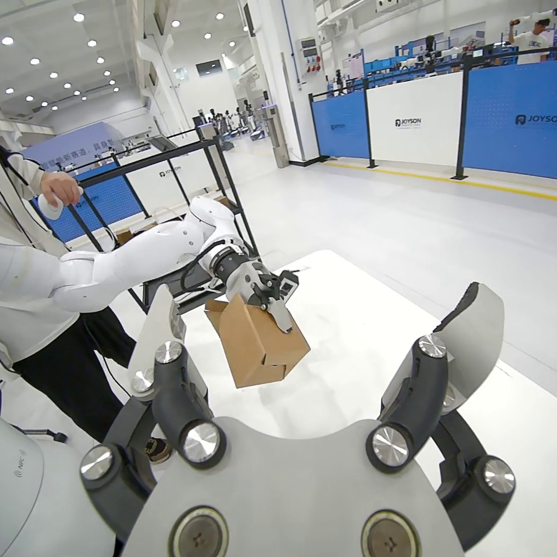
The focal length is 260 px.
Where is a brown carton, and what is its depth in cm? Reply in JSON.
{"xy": [261, 354], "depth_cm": 29.8}
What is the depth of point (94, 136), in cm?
396.2
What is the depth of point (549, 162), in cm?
209.0
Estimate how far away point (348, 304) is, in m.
0.67
